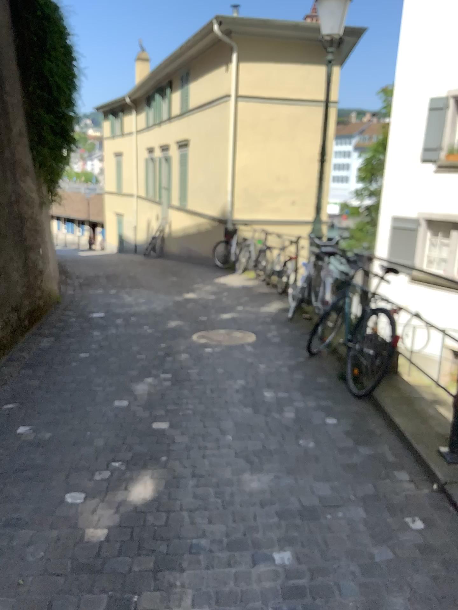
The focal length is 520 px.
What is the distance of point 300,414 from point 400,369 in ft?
3.92

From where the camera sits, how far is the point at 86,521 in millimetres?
2322

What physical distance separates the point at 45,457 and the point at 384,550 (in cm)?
187

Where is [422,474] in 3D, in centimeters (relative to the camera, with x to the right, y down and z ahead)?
(101, 90, 272)

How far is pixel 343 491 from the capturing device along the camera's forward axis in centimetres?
256

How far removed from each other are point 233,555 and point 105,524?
611 millimetres

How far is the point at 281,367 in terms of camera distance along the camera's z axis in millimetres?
4637

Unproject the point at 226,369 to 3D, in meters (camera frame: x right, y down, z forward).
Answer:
(-0.03, 0.58, 4.55)

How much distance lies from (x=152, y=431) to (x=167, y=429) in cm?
9

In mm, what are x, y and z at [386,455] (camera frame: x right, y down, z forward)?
(888, 863, 2928)

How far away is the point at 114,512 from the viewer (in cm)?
239

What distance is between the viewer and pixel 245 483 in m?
2.64

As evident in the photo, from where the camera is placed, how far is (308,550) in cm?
212

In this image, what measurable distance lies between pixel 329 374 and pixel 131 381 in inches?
66.0

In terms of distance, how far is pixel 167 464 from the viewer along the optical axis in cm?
284

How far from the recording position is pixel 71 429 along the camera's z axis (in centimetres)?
331

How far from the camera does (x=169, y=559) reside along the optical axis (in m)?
2.07
